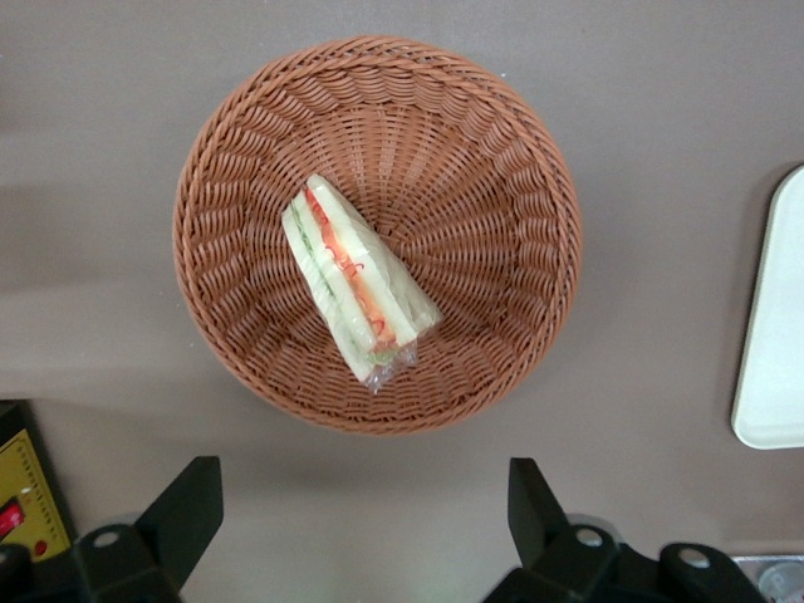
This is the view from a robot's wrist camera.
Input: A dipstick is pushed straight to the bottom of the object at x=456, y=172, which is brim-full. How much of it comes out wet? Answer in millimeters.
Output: 45
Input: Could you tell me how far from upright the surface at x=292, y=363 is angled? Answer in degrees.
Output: 31
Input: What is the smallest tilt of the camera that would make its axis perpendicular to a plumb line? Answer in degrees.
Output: 69
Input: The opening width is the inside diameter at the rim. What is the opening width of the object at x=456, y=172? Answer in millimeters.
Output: 273
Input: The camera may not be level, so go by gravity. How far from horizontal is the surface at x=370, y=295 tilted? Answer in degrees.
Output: 44
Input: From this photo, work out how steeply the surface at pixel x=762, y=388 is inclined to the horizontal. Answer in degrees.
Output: 1
